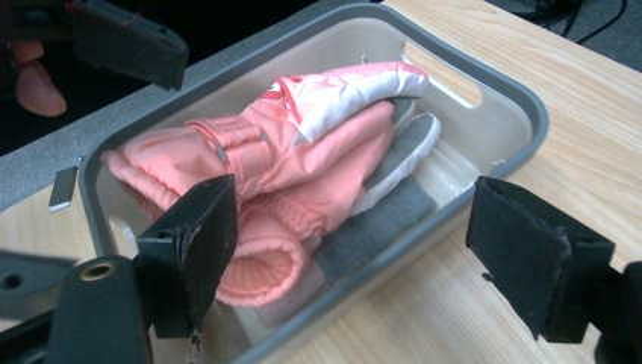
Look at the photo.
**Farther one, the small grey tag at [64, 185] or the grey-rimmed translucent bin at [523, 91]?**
the small grey tag

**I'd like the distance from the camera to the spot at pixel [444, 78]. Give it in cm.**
approximately 25.5 cm

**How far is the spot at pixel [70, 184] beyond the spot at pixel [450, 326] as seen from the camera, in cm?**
approximately 11.9 cm

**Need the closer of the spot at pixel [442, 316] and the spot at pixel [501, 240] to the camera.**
the spot at pixel [501, 240]

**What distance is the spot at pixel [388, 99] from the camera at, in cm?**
approximately 22.1 cm

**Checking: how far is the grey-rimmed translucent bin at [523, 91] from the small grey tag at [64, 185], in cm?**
approximately 41.6 cm

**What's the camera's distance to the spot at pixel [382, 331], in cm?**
approximately 22.3 cm

